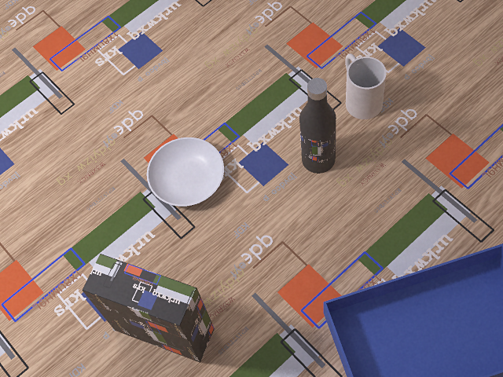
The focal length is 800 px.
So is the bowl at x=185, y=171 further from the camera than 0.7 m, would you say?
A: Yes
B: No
A
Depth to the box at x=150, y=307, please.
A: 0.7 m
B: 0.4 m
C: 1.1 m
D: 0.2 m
C
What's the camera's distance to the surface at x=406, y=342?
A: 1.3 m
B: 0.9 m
A
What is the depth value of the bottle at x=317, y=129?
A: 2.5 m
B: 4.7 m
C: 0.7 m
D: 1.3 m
D
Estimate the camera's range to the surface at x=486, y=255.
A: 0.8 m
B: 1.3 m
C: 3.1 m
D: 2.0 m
B
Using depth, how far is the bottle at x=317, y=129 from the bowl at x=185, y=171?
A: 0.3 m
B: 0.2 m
A
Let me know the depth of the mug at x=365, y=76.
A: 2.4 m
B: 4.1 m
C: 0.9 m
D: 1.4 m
D
